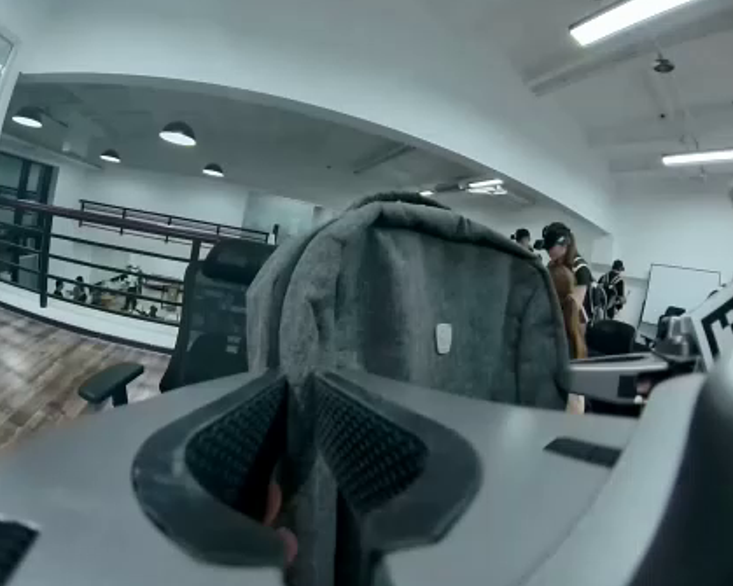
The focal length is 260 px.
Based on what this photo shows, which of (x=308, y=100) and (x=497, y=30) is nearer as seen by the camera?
(x=308, y=100)

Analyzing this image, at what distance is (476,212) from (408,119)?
506.1 cm

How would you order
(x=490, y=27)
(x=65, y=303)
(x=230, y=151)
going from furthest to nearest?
1. (x=230, y=151)
2. (x=490, y=27)
3. (x=65, y=303)

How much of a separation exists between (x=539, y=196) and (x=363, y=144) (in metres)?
3.435

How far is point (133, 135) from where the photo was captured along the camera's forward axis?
3.853 meters

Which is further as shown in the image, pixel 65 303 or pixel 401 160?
pixel 401 160

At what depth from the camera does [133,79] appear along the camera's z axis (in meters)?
1.055

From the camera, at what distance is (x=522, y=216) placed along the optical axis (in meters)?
5.650

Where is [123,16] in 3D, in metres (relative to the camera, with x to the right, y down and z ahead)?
(-1.865, -2.217, 0.770)

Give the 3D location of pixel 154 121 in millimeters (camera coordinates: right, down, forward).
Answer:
(-4449, -3603, 3644)

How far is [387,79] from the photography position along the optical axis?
182.7 cm

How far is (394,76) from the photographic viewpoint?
184.1cm

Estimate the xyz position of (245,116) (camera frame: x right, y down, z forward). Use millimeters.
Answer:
(-2162, -3315, 3847)

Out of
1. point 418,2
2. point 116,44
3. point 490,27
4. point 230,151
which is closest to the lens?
point 116,44

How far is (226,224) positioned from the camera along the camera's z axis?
612.2cm

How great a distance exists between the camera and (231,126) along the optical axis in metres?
4.255

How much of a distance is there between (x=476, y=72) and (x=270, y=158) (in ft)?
16.657

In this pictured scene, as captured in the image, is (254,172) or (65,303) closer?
(65,303)

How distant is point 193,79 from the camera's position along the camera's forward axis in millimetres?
1230

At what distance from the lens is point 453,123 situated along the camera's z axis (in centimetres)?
218.3

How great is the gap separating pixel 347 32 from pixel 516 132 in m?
2.100

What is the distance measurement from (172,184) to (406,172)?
19.906ft

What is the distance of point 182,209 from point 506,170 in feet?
22.808
